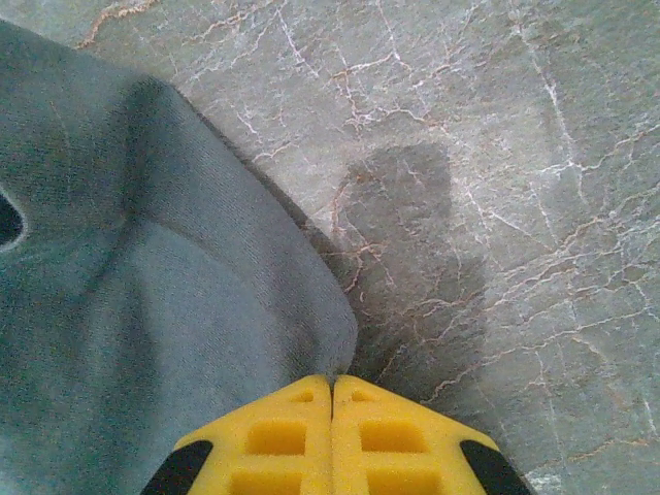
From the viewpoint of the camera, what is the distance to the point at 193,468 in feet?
0.188

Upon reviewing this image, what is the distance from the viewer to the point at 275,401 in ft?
0.253

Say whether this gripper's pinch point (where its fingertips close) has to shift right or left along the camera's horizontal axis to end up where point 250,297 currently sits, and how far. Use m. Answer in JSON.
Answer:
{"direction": "left", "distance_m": 0.025}

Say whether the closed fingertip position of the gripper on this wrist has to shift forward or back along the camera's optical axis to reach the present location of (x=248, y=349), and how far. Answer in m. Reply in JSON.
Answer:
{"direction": "forward", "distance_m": 0.026}

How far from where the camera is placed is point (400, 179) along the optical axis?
11.2 centimetres

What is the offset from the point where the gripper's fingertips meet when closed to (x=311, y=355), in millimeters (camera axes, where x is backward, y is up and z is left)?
(-23, 3, 7)

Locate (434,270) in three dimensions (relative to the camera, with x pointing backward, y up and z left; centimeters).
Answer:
(-11.4, -0.8, -2.8)

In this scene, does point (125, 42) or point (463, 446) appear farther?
point (125, 42)

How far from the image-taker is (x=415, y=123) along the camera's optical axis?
0.359 feet

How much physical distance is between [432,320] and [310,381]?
0.045m

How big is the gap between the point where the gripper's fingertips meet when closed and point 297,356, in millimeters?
26

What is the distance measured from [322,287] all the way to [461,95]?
0.211 feet

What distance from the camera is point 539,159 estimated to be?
106mm

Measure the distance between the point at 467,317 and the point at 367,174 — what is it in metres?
0.049

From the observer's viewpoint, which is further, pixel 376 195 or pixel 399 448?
pixel 376 195

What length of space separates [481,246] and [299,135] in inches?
2.35

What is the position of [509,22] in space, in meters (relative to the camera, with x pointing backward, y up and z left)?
(-0.102, 0.057, -0.045)

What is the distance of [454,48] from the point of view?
4.15 inches

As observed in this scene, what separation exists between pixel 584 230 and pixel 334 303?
0.070 metres

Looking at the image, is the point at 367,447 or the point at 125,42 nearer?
the point at 367,447

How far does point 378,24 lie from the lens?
0.107 meters

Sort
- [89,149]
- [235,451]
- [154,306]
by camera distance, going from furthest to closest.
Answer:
[154,306] → [89,149] → [235,451]

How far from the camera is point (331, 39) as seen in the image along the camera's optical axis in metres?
0.110

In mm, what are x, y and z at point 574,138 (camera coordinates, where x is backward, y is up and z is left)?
(-104, 27, -63)

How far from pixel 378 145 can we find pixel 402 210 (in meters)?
0.019

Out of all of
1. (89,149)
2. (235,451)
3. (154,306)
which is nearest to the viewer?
(235,451)

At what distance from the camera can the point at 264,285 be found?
0.377ft
